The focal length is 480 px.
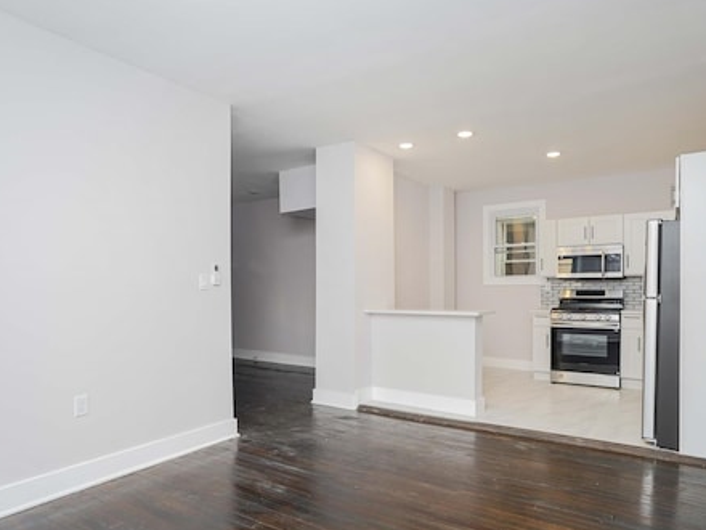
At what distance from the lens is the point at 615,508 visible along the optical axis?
95.4 inches

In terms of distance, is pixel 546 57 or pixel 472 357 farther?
pixel 472 357

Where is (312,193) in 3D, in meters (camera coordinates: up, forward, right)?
(0.80, 5.54, -0.45)

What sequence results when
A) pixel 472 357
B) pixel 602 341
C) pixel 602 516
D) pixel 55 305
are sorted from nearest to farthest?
pixel 602 516
pixel 55 305
pixel 472 357
pixel 602 341

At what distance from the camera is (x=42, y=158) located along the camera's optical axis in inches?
109

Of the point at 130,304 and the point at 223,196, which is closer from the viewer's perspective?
the point at 130,304

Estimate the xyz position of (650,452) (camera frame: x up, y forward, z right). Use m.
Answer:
(-1.29, 3.20, 2.05)

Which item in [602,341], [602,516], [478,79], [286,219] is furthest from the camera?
[286,219]

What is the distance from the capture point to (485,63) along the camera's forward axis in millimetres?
3118

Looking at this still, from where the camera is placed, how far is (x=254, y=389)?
220 inches

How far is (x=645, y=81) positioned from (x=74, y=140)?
12.1 feet

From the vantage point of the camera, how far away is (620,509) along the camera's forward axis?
241cm

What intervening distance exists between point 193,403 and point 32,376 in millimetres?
1115

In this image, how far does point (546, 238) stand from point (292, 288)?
3.66 metres

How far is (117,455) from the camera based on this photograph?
3.00m

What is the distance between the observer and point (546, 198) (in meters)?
6.57

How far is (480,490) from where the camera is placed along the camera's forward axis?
8.77 feet

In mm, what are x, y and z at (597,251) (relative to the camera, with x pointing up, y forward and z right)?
(159, 5789, 2967)

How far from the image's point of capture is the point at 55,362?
274 cm

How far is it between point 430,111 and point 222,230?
74.9 inches

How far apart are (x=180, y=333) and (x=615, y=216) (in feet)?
16.4

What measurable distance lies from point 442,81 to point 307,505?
2.81 meters
